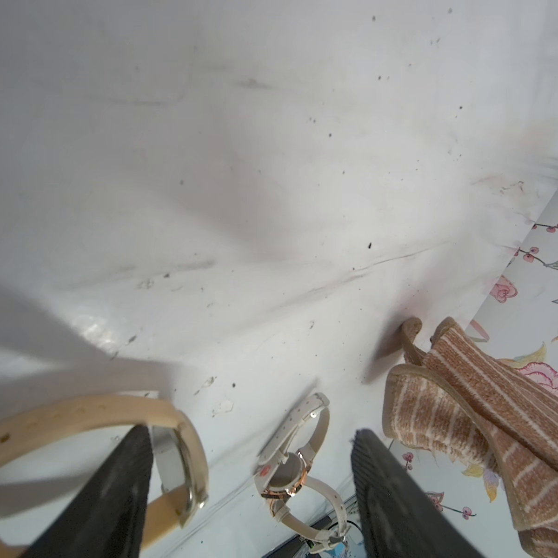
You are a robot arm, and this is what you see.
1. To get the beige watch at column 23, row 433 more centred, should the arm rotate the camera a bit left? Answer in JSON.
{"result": "yes"}
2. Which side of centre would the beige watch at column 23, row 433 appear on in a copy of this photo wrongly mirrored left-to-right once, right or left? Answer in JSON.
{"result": "right"}
